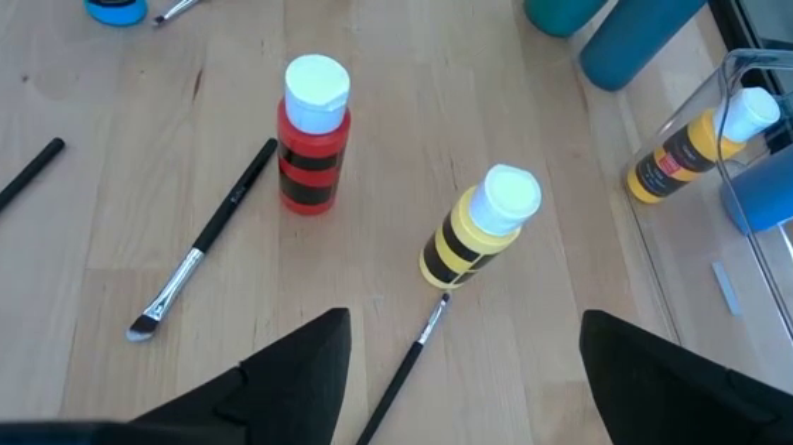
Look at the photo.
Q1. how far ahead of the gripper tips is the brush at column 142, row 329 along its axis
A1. About 9.9 cm along the axis.

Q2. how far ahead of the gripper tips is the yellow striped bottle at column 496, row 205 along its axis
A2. About 9.7 cm along the axis.

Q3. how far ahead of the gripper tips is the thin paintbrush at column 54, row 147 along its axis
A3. About 15.3 cm along the axis.

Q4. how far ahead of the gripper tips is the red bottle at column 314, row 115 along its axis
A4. About 10.7 cm along the axis.

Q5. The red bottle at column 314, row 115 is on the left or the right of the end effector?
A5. Pretty sure it's left.

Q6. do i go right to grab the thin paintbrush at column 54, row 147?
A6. No.

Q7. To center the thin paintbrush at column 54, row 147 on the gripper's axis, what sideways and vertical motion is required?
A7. It's 21.2 cm left and 2.1 cm up.

